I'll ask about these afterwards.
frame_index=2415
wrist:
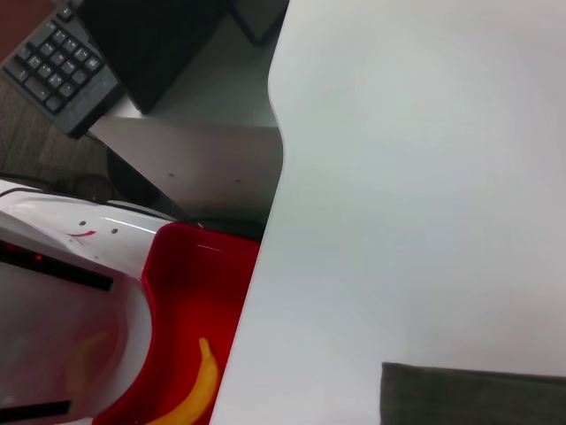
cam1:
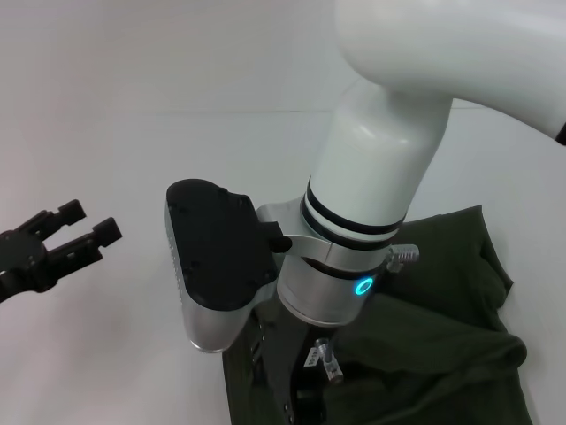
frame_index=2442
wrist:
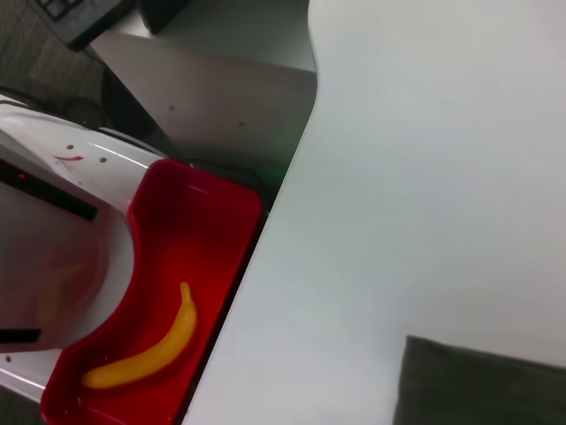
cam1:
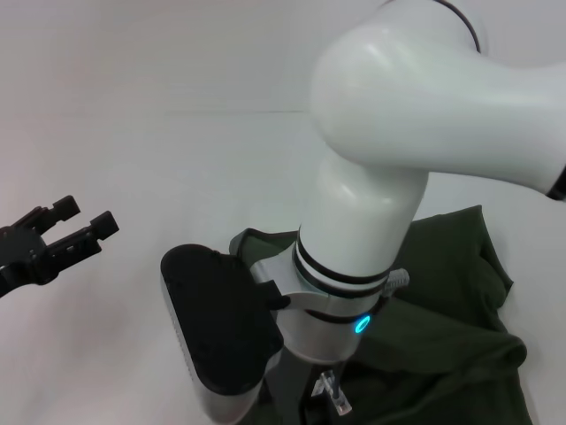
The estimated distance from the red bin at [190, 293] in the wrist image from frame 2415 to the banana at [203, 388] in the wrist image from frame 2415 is 145 mm.
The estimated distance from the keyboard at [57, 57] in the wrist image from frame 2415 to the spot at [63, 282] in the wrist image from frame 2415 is 251 mm.
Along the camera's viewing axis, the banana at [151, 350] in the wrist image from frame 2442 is 753 mm out.
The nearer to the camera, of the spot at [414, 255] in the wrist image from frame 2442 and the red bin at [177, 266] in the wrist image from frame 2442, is the spot at [414, 255] in the wrist image from frame 2442.
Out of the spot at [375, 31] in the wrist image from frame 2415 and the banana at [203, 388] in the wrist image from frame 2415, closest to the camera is the spot at [375, 31] in the wrist image from frame 2415.
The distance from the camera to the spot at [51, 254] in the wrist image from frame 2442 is 607 mm.
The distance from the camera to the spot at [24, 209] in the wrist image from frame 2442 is 559 mm.
